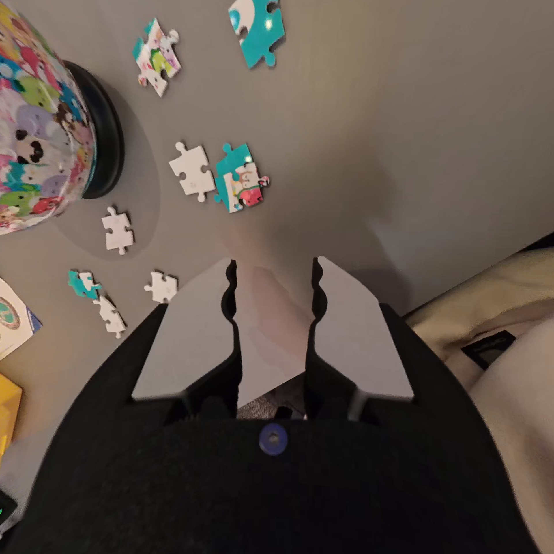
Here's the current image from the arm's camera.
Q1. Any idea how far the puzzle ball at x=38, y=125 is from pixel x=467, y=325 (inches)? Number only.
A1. 10.3

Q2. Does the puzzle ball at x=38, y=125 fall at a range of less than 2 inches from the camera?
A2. No

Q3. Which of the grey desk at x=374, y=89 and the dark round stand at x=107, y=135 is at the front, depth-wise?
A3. grey desk

